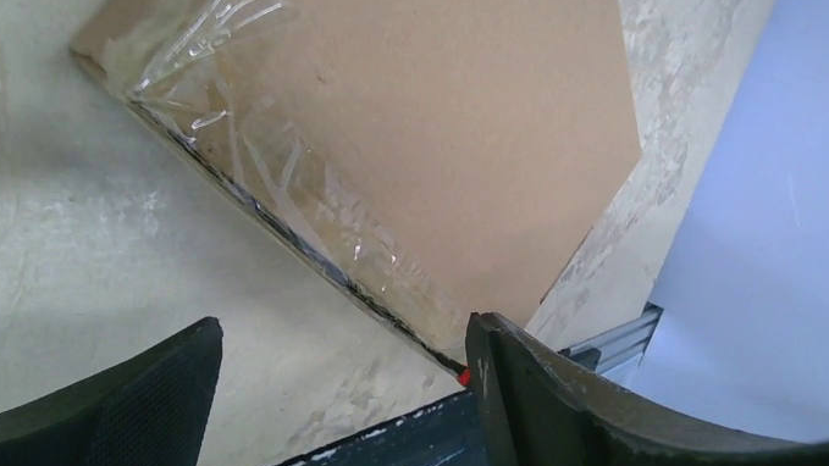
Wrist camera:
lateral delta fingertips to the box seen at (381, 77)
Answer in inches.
0.3 in to the right
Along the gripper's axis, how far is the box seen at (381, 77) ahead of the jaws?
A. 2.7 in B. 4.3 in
A
